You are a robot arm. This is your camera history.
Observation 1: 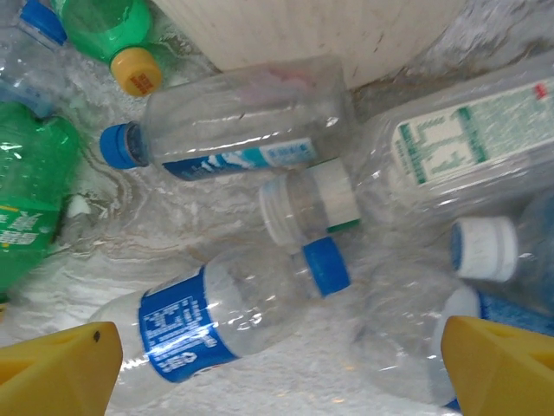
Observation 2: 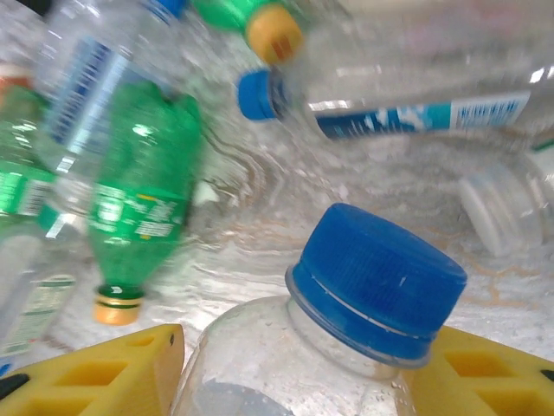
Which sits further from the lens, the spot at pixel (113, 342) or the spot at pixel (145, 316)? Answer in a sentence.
Of the spot at pixel (145, 316) and the spot at pixel (113, 342), the one farther from the camera is the spot at pixel (145, 316).
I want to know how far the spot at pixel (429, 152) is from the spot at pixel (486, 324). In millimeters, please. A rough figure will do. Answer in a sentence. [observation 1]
Measured point to point, the spot at pixel (429, 152) and the spot at pixel (486, 324) are 89 mm apart.
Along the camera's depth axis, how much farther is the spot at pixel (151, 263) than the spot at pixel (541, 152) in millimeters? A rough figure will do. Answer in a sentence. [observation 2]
The depth of the spot at pixel (151, 263) exceeds that of the spot at pixel (541, 152) by 89 mm.
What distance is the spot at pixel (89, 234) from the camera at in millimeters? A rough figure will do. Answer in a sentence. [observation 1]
The spot at pixel (89, 234) has a depth from the camera of 265 mm.
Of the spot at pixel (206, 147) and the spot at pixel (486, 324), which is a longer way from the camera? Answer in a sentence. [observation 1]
Comparing the spot at pixel (486, 324) and the spot at pixel (206, 147), the more distant object is the spot at pixel (206, 147).
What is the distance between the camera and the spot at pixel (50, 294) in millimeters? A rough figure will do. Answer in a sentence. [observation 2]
The spot at pixel (50, 294) is at a depth of 273 mm.
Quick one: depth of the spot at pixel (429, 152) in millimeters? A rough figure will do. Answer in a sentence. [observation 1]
The spot at pixel (429, 152) lies at roughly 152 mm from the camera.
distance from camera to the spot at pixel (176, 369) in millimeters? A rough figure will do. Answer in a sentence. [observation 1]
From where the picture was taken, the spot at pixel (176, 369) is about 174 mm away.
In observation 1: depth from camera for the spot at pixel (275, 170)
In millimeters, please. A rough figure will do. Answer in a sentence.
The camera sees the spot at pixel (275, 170) at a depth of 234 mm.
